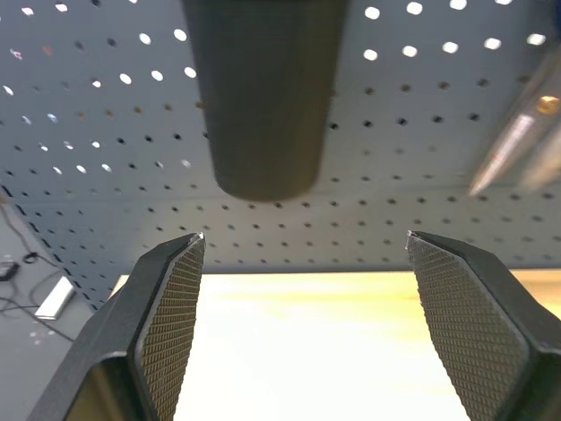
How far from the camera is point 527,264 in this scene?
1.043ft

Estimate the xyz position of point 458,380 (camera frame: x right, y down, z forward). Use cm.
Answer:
(3.9, 3.8, 7.7)

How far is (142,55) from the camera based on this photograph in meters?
0.221

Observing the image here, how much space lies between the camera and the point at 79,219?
348 millimetres

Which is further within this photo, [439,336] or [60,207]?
[60,207]

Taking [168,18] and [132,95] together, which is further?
[132,95]

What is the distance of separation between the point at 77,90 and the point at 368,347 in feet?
0.960

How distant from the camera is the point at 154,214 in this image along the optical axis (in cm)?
32.6

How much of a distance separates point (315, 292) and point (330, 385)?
0.088 meters

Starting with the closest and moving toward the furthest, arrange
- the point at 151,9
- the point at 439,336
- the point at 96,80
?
the point at 439,336, the point at 151,9, the point at 96,80

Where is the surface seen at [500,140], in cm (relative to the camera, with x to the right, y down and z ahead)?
(15.1, -4.9, 24.2)

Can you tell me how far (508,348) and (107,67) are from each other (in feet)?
0.845

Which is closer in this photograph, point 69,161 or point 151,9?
point 151,9

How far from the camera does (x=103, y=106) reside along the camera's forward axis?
0.823ft

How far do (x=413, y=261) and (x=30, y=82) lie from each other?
0.917ft

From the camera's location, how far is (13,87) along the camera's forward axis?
0.821ft

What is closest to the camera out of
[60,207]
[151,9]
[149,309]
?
[149,309]

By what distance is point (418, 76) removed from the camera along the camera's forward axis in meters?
0.216

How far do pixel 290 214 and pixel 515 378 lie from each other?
252 mm

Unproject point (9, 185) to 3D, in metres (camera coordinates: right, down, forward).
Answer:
(-0.256, -0.023, 0.327)

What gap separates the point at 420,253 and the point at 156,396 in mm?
74

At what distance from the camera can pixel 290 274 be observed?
356 mm

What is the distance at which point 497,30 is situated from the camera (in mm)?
193
